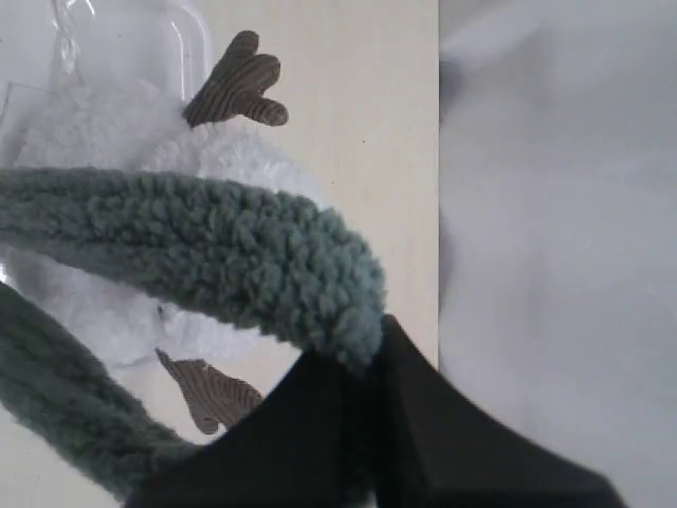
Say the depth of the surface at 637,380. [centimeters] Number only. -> 45.7
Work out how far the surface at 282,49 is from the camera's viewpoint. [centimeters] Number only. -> 42.9
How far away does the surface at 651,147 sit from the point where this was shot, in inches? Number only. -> 16.3
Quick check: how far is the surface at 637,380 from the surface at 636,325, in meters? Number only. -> 0.050
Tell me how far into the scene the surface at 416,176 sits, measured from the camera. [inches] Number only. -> 21.9
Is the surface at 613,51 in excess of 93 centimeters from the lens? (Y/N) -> N.
